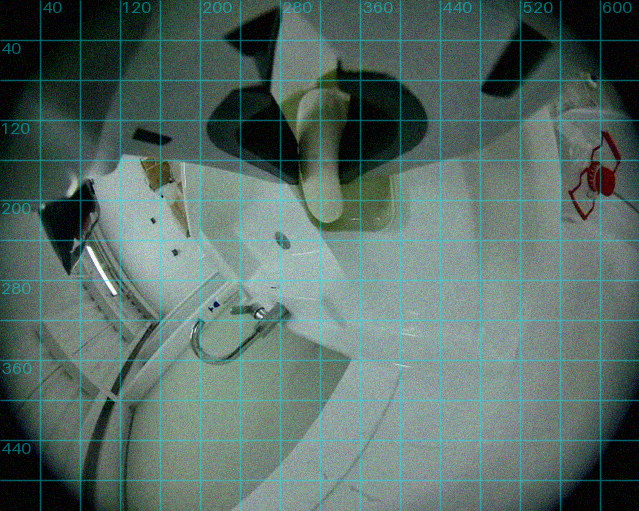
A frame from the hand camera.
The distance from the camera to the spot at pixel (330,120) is 8 centimeters.
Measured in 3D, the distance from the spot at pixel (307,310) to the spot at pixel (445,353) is 30 centimeters.
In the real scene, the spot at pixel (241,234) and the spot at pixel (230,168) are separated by 63 centimeters, point to point.
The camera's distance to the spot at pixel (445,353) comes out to 16 centimeters.
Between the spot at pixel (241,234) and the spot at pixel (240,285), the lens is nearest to the spot at pixel (241,234).
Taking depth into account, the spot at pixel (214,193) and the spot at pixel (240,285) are 53 centimeters apart.
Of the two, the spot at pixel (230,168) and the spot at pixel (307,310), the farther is the spot at pixel (307,310).
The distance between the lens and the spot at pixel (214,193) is 35 centimeters.
